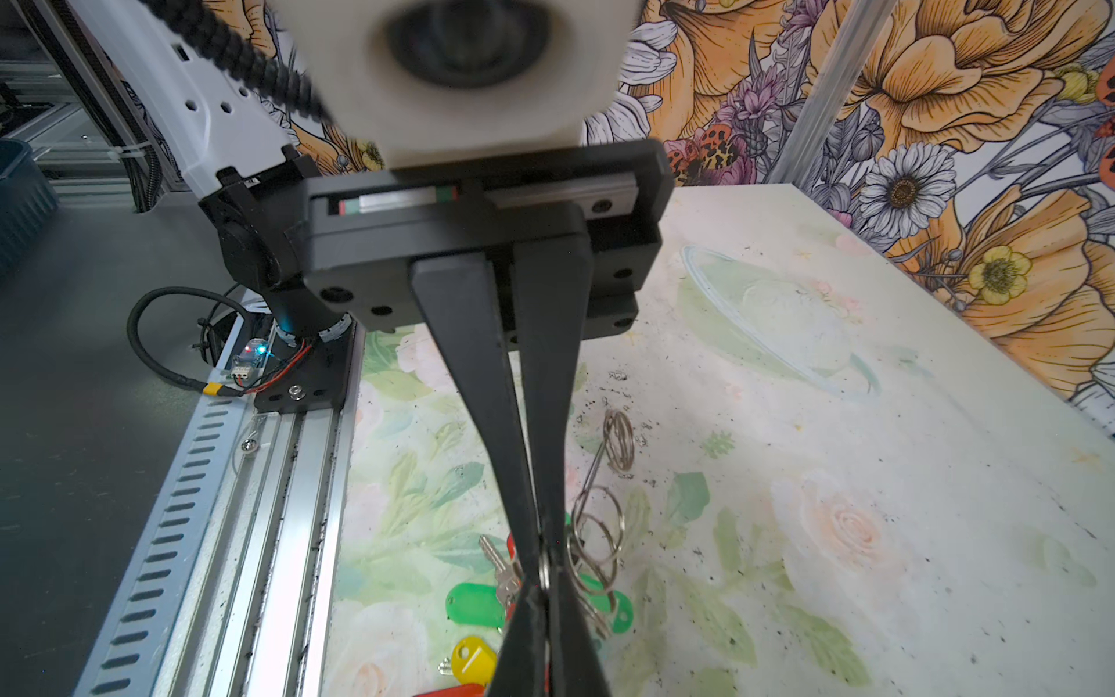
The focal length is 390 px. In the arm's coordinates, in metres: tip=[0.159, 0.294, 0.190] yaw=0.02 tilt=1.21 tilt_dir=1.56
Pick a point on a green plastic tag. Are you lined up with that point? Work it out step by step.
Green plastic tag: at (475, 606)
Where the gripper would land if lowered vertically: (523, 686)
Offset right in the picture ~ -0.032 m
Offset up in the picture ~ 0.040 m
Picture right, in the arm's axes = (cos(yaw), sin(yaw)) = (cos(0.02), sin(0.02)) = (1.000, 0.020)
Picture up, in the arm's axes = (-sin(yaw), cos(yaw)) = (-0.020, 1.000)
Move = offset right * picture right + offset up * picture up = -0.032 * (1.000, 0.020) + 0.040 * (-0.020, 1.000) = (-0.033, 0.039) m
New position = tip + move = (0.159, 0.294) + (-0.033, 0.039) = (0.126, 0.333) m
Length of the move = sqrt((-0.033)**2 + 0.039**2) = 0.051 m
Lined up (within 0.02 m)? 0.051 >= 0.02, so no
